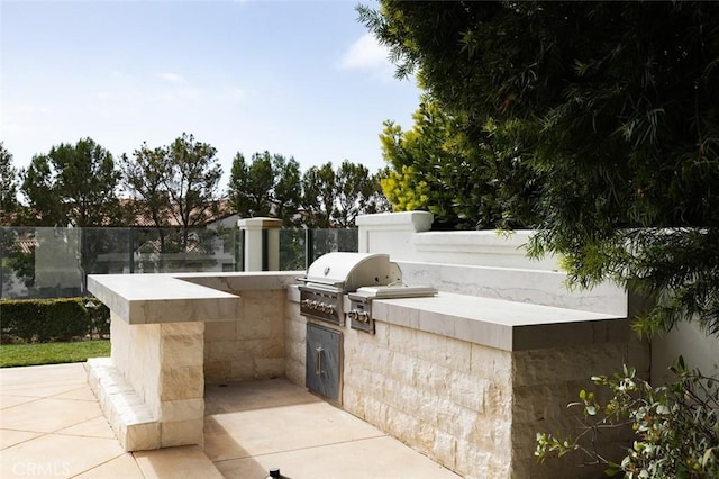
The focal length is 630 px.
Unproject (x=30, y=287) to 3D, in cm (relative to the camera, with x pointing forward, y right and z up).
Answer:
(964, -505, -73)

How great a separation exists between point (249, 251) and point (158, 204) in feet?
54.3

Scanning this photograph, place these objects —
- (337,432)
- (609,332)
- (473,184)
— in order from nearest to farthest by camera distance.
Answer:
1. (609,332)
2. (337,432)
3. (473,184)

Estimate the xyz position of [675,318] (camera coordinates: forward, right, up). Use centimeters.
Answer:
(233, 117, -29)

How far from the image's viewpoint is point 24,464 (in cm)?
351

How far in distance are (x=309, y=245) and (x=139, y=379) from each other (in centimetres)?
604

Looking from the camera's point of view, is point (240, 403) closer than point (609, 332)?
No

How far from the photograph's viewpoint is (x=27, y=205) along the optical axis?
2150 centimetres

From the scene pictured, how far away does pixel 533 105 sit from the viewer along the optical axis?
6.48 feet

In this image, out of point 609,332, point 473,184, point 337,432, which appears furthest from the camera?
point 473,184

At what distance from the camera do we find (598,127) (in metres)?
1.82

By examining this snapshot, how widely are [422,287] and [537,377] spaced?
1.65 m

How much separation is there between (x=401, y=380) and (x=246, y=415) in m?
1.50

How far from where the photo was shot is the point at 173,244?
33.2 feet

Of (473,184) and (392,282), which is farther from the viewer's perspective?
(473,184)

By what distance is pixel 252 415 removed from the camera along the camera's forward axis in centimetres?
520

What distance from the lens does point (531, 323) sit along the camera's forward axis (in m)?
3.52

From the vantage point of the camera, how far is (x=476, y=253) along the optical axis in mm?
5562

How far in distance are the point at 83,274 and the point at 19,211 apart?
44.0 ft

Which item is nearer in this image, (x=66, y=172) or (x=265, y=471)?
(x=265, y=471)

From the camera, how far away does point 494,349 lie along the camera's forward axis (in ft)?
11.8

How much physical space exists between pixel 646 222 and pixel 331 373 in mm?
3643

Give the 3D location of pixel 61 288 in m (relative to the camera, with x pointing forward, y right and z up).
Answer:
(9.75, -4.63, -0.76)
